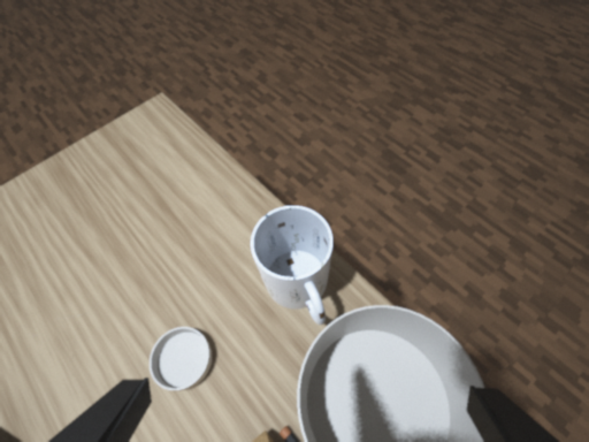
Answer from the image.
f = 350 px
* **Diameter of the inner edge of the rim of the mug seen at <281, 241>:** 3.2 inches
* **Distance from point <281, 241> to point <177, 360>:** 7.5 inches
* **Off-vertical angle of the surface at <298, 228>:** 1°
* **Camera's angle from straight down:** 29°
